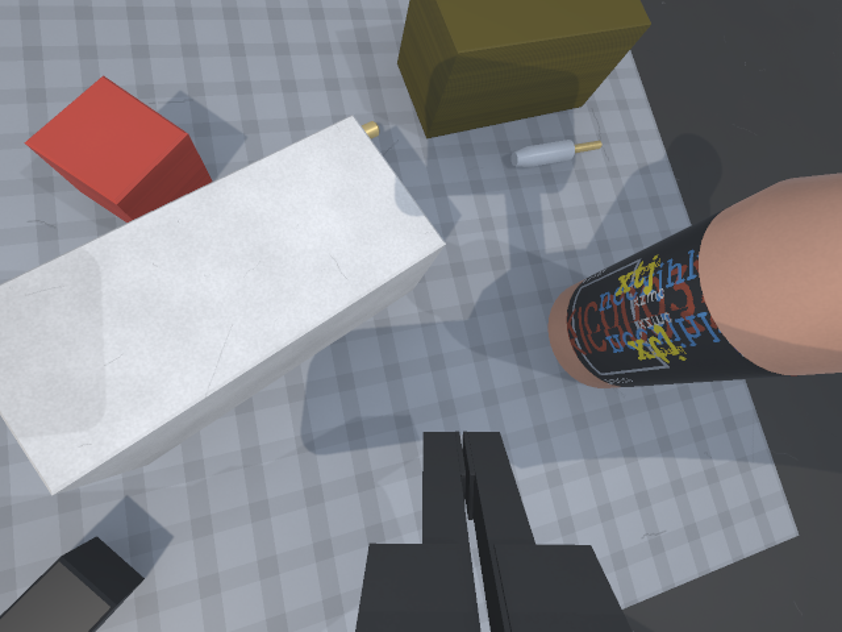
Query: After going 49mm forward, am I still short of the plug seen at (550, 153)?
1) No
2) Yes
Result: 2) Yes
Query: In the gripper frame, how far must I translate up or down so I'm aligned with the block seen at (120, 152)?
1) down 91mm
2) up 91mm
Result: 2) up 91mm
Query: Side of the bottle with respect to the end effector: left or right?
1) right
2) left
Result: 1) right
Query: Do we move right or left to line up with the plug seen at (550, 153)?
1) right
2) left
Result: 1) right
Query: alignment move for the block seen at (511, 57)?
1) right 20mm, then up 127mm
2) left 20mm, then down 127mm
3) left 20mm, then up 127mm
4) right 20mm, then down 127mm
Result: 1) right 20mm, then up 127mm
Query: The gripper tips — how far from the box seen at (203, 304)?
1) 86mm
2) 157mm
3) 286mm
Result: 1) 86mm
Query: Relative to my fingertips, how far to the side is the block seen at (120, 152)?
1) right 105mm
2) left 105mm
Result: 2) left 105mm
